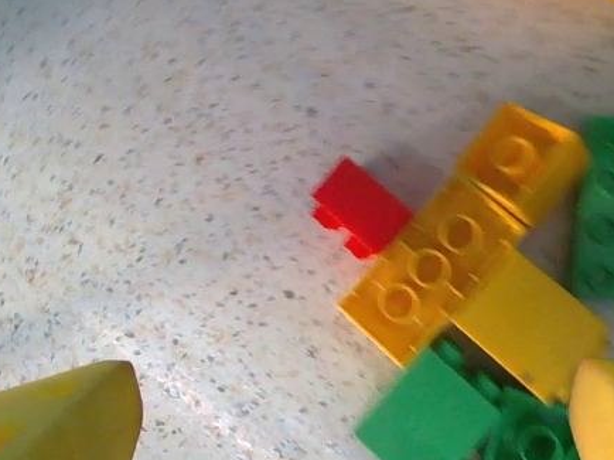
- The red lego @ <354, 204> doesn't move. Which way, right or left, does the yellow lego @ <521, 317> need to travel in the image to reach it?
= left
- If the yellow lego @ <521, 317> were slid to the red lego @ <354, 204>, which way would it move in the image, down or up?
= up
